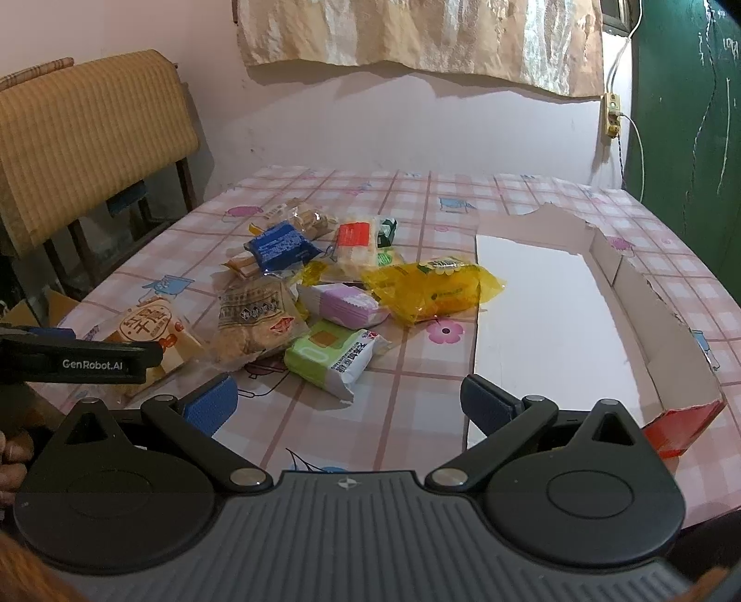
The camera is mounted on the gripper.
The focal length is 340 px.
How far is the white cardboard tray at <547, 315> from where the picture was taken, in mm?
It's about 290 mm away.
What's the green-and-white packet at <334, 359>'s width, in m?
About 0.053 m, judging by the image.
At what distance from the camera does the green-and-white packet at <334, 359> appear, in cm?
It's about 24.2 cm away.
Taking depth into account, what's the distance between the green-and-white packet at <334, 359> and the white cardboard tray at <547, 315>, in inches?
Approximately 8.2 in.
